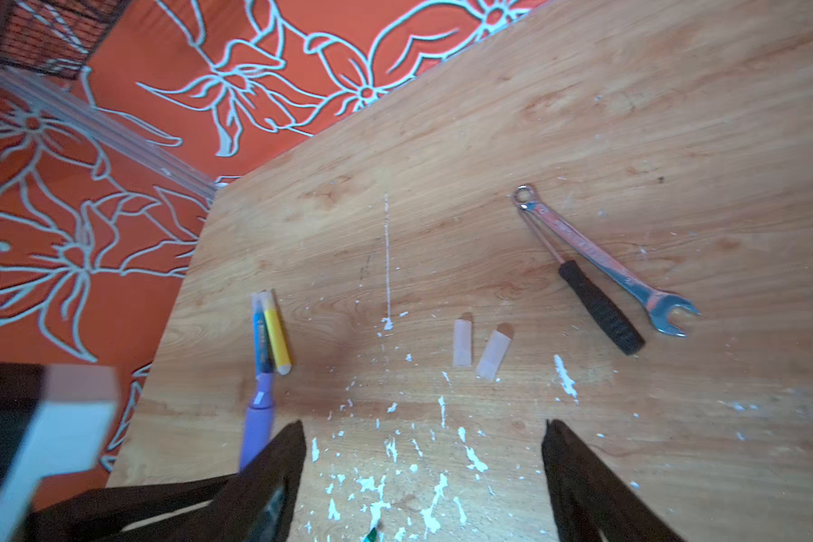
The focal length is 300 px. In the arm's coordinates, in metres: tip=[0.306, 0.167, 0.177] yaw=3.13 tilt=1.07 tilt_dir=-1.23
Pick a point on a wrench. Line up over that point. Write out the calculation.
Wrench: pixel (659, 302)
Spot straight below the gripper: (544, 437)
Offset right in the image ≈ 0.090 m
Offset up in the image ≈ 0.074 m
Image right, in the arm's axes = (cos(yaw), sin(yaw)) = (cos(3.13), sin(3.13)) = (-1.000, 0.012)
Image up, in the arm's axes = (-sin(yaw), cos(yaw)) = (-0.012, -1.000)
Move = offset right * image right + offset up * image up = 0.090 * (-1.000, 0.012) + 0.074 * (-0.012, -1.000) = (-0.091, -0.073) m
New position = tip + move = (0.306, 0.167) + (-0.091, -0.073) = (0.215, 0.094) m
Distance to move = sqrt((-0.091)^2 + (-0.073)^2) = 0.117 m
Lined up before the move (within 0.02 m)? 0.117 >= 0.02, so no
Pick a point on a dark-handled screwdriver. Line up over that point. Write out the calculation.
Dark-handled screwdriver: pixel (608, 315)
Spot straight below the gripper: (544, 437)
Offset right in the image ≈ 0.058 m
Offset up in the image ≈ 0.068 m
Image right, in the arm's axes = (cos(yaw), sin(yaw)) = (cos(3.13), sin(3.13)) = (-1.000, 0.012)
Image up, in the arm's axes = (-sin(yaw), cos(yaw)) = (-0.012, -1.000)
Move = offset right * image right + offset up * image up = 0.058 * (-1.000, 0.012) + 0.068 * (-0.012, -1.000) = (-0.059, -0.067) m
New position = tip + move = (0.306, 0.167) + (-0.059, -0.067) = (0.247, 0.100) m
Distance to move = sqrt((-0.059)^2 + (-0.067)^2) = 0.089 m
Lined up before the move (within 0.02 m)? 0.089 >= 0.02, so no
